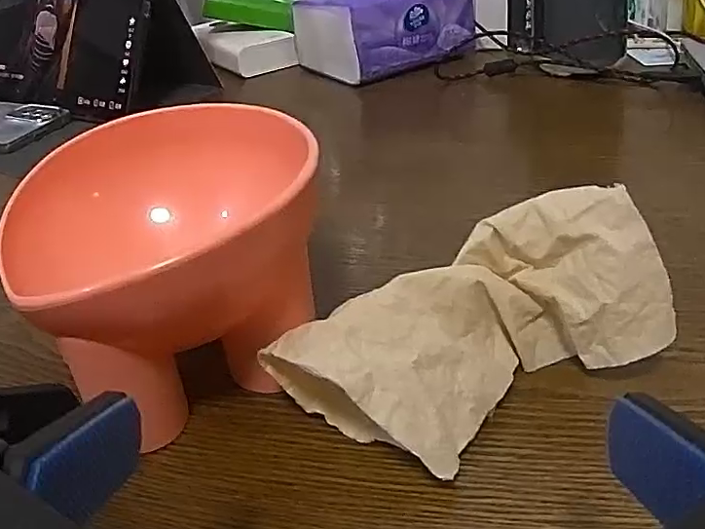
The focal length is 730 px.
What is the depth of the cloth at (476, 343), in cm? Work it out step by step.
True size ≈ 13.5 cm
Edge pixels: (334, 426), (653, 242)
Size in pixels = √((653 − 334)² + (426 − 242)²) = 368 px
Depth = focal length × true size / size in pixels = 730 × 13.5 / 368 = 26.8 cm
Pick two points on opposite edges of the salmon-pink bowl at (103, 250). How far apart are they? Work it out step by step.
True size ≈ 10.5 cm
Edge pixels: (42, 329), (315, 196)
Size in pixels = √((315 − 42)² + (329 − 196)²) = 304 px
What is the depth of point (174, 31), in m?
0.610
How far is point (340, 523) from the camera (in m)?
0.228
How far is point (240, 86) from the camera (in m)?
0.655
